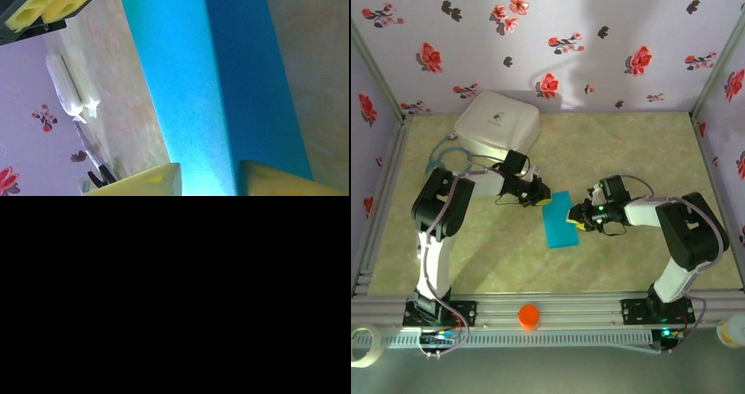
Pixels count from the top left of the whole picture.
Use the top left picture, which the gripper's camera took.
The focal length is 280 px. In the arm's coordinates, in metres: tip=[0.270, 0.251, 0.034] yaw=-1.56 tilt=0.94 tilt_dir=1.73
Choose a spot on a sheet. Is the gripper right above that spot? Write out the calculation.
Sheet: pixel (188, 49)
Going straight down, the gripper lands at: (223, 165)
Offset right in the picture ≈ -0.023 m
Offset up in the picture ≈ 0.034 m
Picture right, in the arm's axes = (cos(yaw), sin(yaw)) = (cos(-1.56), sin(-1.56)) = (0.011, -1.000)
Picture up, in the arm's axes = (-sin(yaw), cos(yaw)) = (1.000, 0.011)
Move = offset right × picture right + offset up × picture up = -0.023 × (0.011, -1.000) + 0.034 × (1.000, 0.011) = (0.034, 0.023) m
New position = tip + move = (0.270, 0.251) + (0.034, 0.023) = (0.304, 0.274) m
Length of the move = √(0.034² + 0.023²) = 0.041 m
Lined up (within 0.02 m)? 0.041 ≥ 0.02, so no
